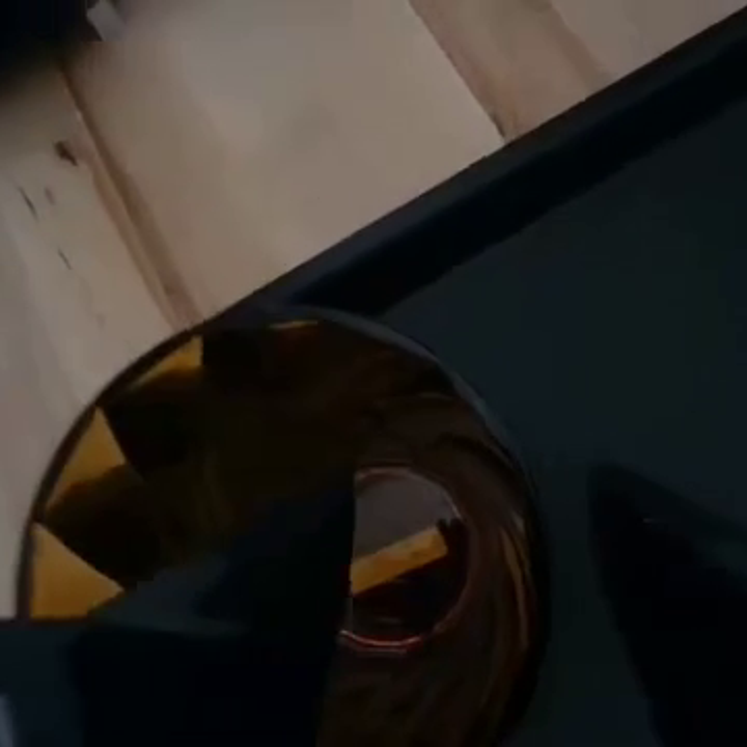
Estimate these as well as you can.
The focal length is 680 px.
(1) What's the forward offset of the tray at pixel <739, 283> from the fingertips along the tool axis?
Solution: About 126 mm, forward only.
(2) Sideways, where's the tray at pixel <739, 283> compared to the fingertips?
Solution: That's 95 mm right.
